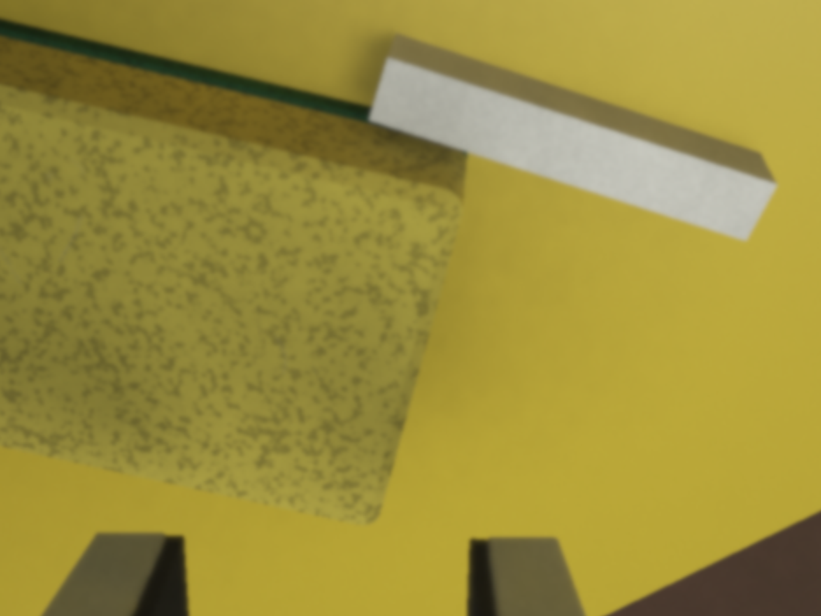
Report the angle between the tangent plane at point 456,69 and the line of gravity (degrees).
0 degrees

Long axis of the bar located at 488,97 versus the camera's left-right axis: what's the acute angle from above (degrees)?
17 degrees

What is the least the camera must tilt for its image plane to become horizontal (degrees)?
33 degrees

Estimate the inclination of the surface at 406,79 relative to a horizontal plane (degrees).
0 degrees

